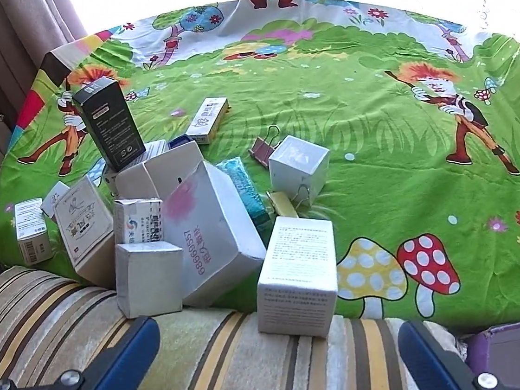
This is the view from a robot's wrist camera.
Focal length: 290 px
Would the white box located at [298, 276] be too wide for fingers opened to 17 mm? -> yes
depth relative to the camera, the small flat box located at [208, 120] vs the white box located at [298, 276]: farther or closer? -> farther
When the small flat box located at [208, 120] is moved to the white box located at [298, 276], does it go right or left in the photo? -> right
Vertically in the image, from the white box located at [298, 276] to the small flat box located at [208, 120]: up or down? -> up
what's the camera-frame offset from the binder clip located at [265, 145] to the small flat box located at [208, 120] (left/right, up/down, forward/back)? Give it in mm. -> 68 mm left, 43 mm up, 30 mm forward
